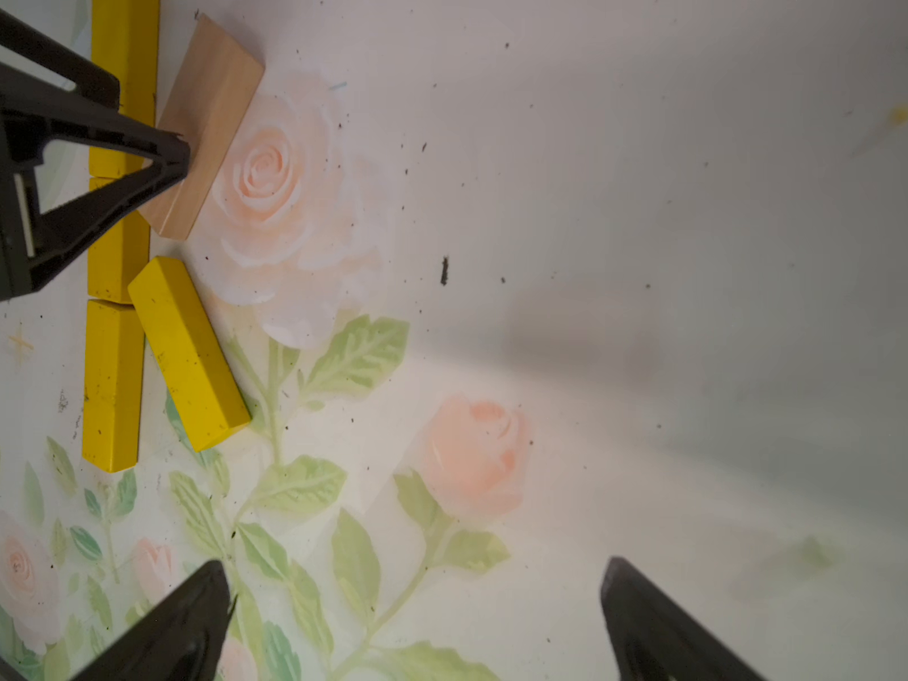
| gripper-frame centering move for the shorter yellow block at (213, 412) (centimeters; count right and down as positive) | (-10.1, 2.1) |
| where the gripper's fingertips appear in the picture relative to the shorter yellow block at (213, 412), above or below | below |
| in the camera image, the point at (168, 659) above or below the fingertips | below |
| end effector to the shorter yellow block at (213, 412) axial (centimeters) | 9.5 |
